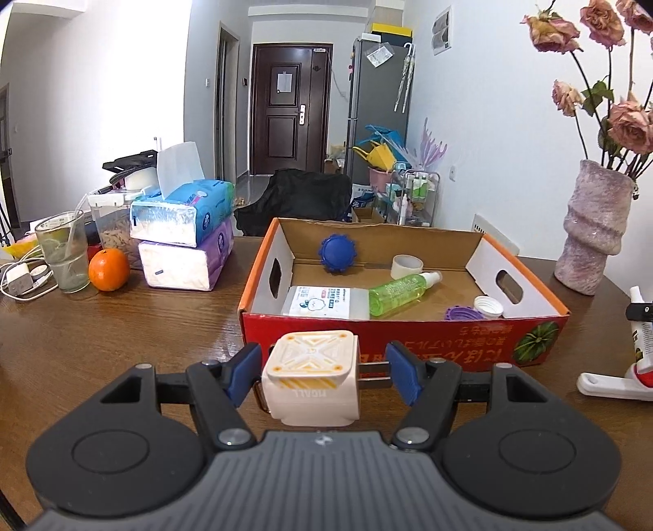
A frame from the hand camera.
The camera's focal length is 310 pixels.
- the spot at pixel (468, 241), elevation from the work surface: 5.3 centimeters.
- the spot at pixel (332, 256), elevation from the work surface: 2.9 centimeters.
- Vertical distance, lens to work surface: 21.6 centimeters.
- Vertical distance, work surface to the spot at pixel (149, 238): 7.1 centimeters.
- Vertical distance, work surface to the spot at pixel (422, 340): 5.2 centimeters.
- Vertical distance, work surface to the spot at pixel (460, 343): 4.7 centimeters.
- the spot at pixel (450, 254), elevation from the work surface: 2.9 centimeters.
